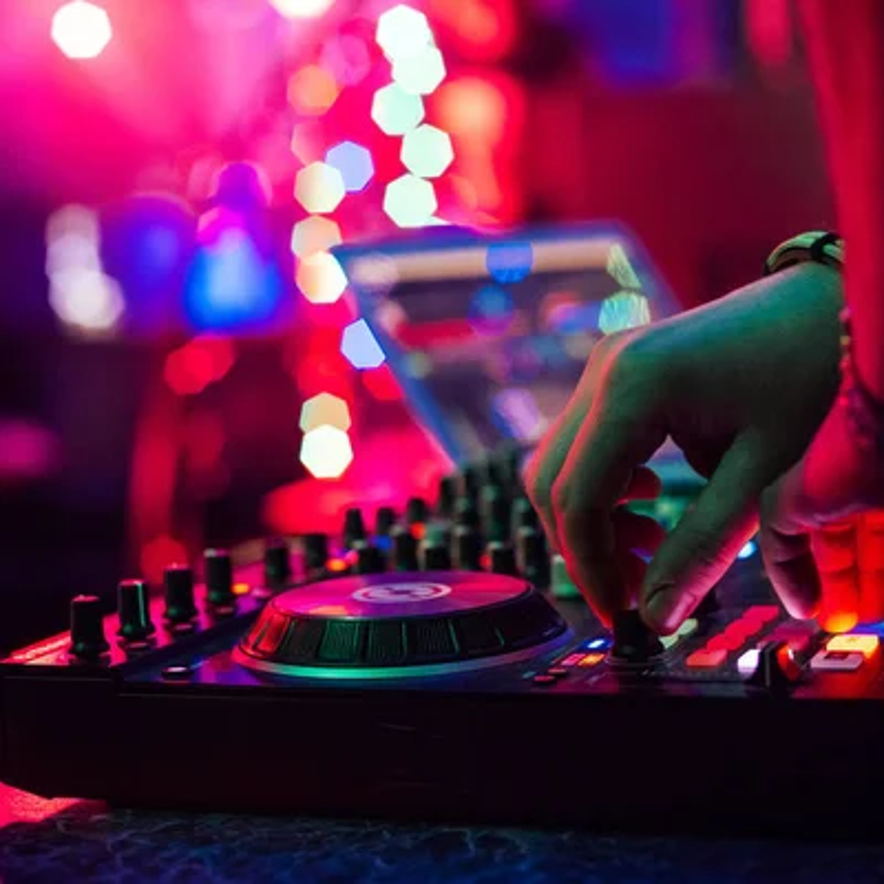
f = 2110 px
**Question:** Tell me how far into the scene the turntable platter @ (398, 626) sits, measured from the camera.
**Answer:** 94.8 centimeters

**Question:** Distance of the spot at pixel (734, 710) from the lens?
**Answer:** 86.1 centimeters

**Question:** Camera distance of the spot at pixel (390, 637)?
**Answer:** 94.3 centimeters

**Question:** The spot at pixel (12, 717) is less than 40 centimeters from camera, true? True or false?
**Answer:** false

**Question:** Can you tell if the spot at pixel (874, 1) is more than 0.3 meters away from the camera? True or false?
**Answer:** true

